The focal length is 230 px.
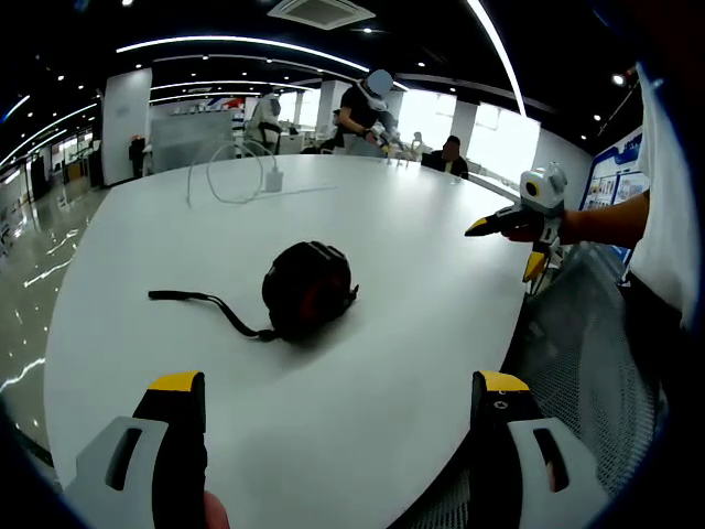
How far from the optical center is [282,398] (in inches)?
6.79

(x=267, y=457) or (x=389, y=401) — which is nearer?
(x=267, y=457)

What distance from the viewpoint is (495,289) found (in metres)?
0.367

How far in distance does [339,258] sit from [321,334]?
0.087 m

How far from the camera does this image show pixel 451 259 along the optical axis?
0.430 metres

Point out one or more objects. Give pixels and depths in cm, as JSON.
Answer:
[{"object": "tape measure", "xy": [310, 289], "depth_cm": 18.7}]

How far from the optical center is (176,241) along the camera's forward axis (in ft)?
1.082

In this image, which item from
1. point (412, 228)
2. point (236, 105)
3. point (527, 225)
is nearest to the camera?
point (527, 225)

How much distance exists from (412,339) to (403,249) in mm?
214

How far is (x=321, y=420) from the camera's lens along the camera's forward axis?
0.164 m

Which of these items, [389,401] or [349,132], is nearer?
[389,401]

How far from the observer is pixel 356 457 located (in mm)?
140

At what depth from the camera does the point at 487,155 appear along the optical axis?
421.9 cm

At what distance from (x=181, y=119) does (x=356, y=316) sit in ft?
4.133

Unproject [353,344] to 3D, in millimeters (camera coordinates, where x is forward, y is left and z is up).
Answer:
(235, -7, -80)

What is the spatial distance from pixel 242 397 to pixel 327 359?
90 millimetres

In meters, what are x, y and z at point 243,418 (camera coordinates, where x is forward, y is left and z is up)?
(0.148, 0.084, -0.122)

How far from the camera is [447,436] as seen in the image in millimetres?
156
